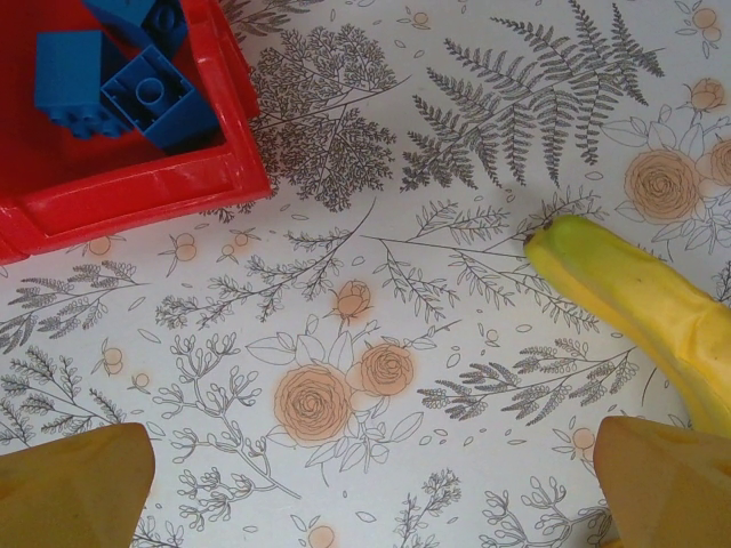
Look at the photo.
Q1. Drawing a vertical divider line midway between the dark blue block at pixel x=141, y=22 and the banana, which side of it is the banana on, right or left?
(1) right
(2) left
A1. 1

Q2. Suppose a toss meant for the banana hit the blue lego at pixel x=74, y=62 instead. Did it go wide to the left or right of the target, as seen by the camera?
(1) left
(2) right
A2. 1

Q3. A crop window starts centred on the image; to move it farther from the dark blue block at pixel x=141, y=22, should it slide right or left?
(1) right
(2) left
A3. 1

